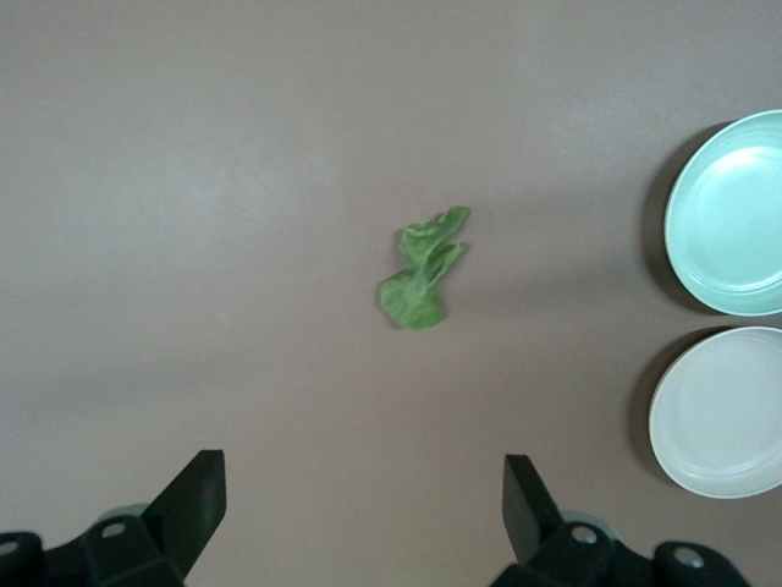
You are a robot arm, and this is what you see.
left or right from the jaws to the wrinkly green lettuce leaf at <408, 292>: Right
the wrinkly green lettuce leaf at <408, 292> vertical displacement from gripper boresight, wrist camera: Up 41 mm
the wrinkly green lettuce leaf at <408, 292> depth along approach from fingertips: 306 mm
